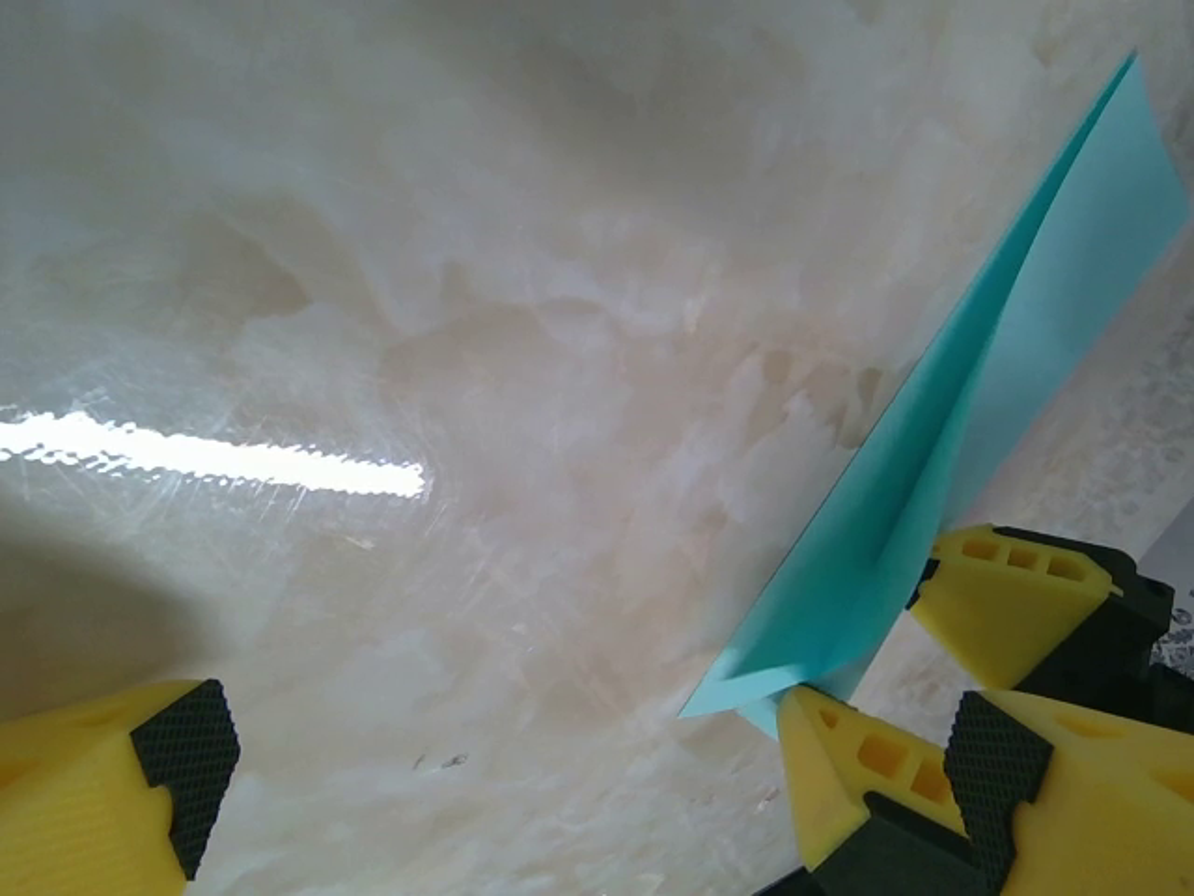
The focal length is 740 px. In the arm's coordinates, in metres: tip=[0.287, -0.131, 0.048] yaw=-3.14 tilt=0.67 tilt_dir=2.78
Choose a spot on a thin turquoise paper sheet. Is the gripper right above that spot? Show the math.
Thin turquoise paper sheet: at (1105, 213)
Going straight down, the gripper lands at: (454, 554)
Gap right in the picture ~ 0.190 m
Gap up in the picture ~ 0.016 m
Picture right, in the arm's axes = (cos(yaw), sin(yaw)) = (cos(-3.14), sin(-3.14)) = (-1.000, -0.002)
Picture up, in the arm's axes = (-sin(yaw), cos(yaw)) = (0.002, -1.000)
Move = gap right * picture right + gap up * picture up = 0.190 * (-1.000, -0.002) + 0.016 * (0.002, -1.000) = (-0.190, -0.016) m
New position = tip + move = (0.287, -0.131) + (-0.190, -0.016) = (0.097, -0.147) m
Length of the move = sqrt((-0.190)**2 + (-0.016)**2) = 0.191 m
Lined up (within 0.02 m)? 0.191 >= 0.02, so no
